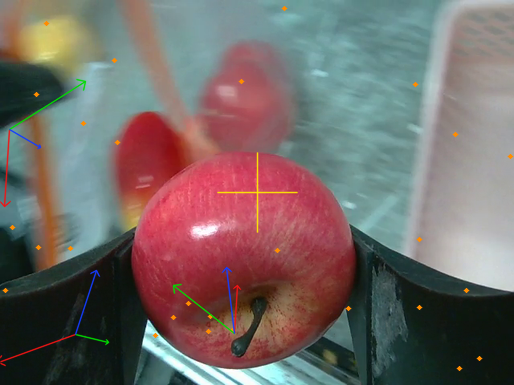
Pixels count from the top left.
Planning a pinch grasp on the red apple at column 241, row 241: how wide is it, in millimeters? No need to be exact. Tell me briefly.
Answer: Measured across, the red apple at column 241, row 241 comes to 74mm.
